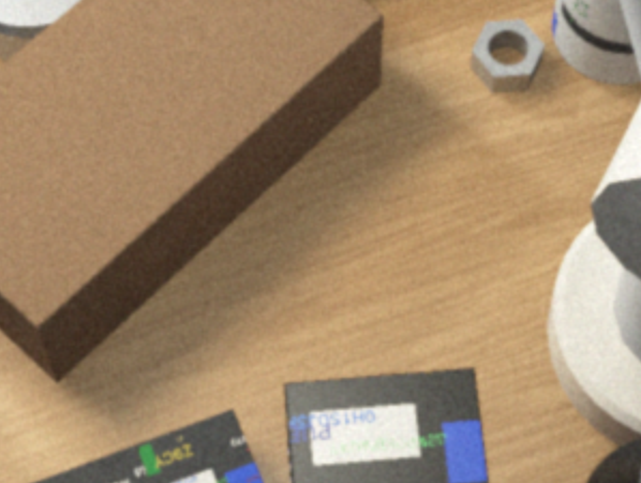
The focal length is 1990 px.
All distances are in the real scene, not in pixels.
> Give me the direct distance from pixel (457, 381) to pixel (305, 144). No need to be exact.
28 cm.
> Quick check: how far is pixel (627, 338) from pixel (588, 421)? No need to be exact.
5 cm.
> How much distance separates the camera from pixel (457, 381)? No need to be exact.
73 cm.
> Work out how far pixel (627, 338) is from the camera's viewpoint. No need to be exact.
91 cm.
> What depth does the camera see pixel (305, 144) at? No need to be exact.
99 cm.
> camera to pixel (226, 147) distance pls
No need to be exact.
92 cm.
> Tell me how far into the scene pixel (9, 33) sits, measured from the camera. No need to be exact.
99 cm.
